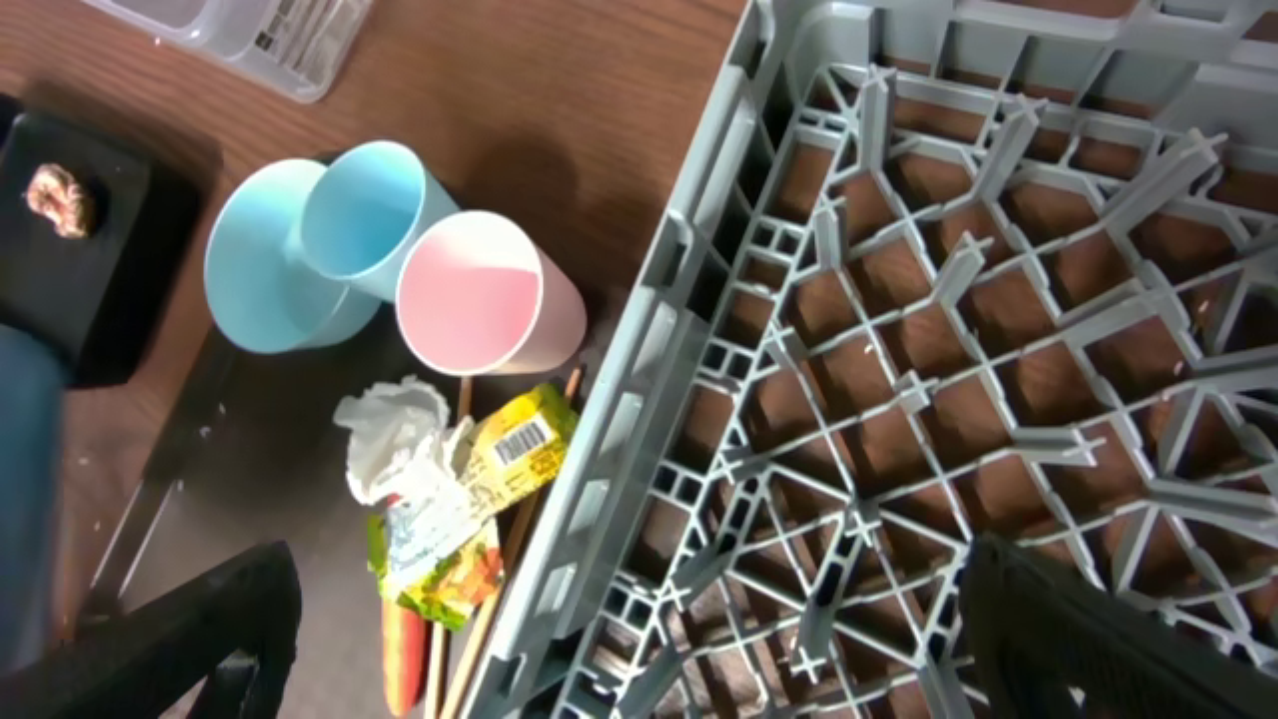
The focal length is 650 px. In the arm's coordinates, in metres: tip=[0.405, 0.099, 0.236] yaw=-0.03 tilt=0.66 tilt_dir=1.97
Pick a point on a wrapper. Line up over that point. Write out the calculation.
Wrapper: pixel (470, 498)
Where the gripper would land: (782, 503)
Error right in the picture ≈ -0.146 m
Error up in the picture ≈ 0.001 m
Picture right, in the arm's axes = (cos(yaw), sin(yaw)) = (cos(-0.03), sin(-0.03)) = (1.000, -0.030)
Picture up, in the arm's axes = (-sin(yaw), cos(yaw)) = (0.030, 1.000)
Move = error right × picture right + error up × picture up = -0.146 × (1.000, -0.030) + 0.001 × (0.030, 1.000) = (-0.146, 0.005) m
Goal = tip + move = (0.405, 0.099) + (-0.146, 0.005) = (0.259, 0.104) m
Distance to move = √((-0.146)² + 0.005²) = 0.146 m
Already lined up (within 0.02 m)? 0.146 ≥ 0.02, so no
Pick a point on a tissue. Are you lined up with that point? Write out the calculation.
Tissue: pixel (392, 432)
Where the gripper would land: (782, 503)
Error right in the picture ≈ -0.207 m
Error up in the picture ≈ 0.034 m
Picture right, in the arm's axes = (cos(yaw), sin(yaw)) = (cos(-0.03), sin(-0.03)) = (1.000, -0.030)
Picture up, in the arm's axes = (-sin(yaw), cos(yaw)) = (0.030, 1.000)
Move = error right × picture right + error up × picture up = -0.207 × (1.000, -0.030) + 0.034 × (0.030, 1.000) = (-0.206, 0.040) m
Goal = tip + move = (0.405, 0.099) + (-0.206, 0.040) = (0.199, 0.139) m
Distance to move = √((-0.206)² + 0.040²) = 0.210 m
Lined up (within 0.02 m)? 0.210 ≥ 0.02, so no
